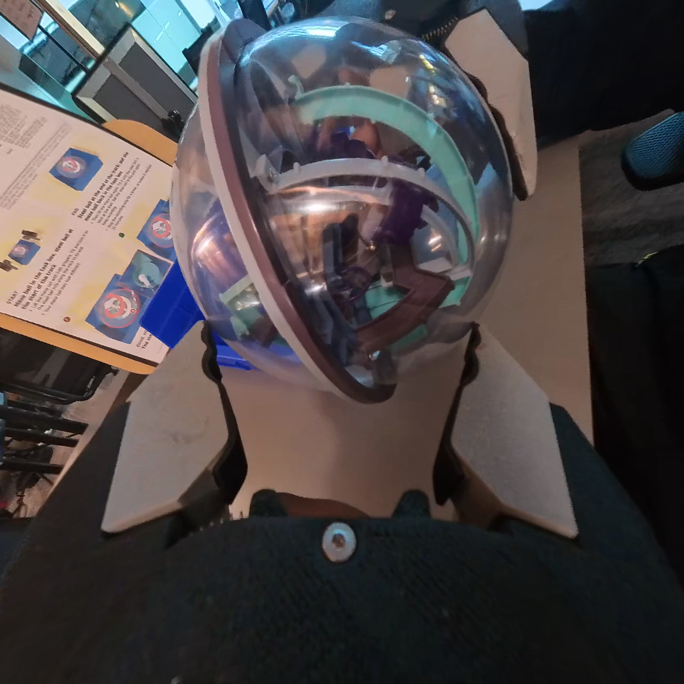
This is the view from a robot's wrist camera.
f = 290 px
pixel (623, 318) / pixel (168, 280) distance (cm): 53.3
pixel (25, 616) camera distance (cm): 4.5
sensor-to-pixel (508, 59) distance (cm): 12.9
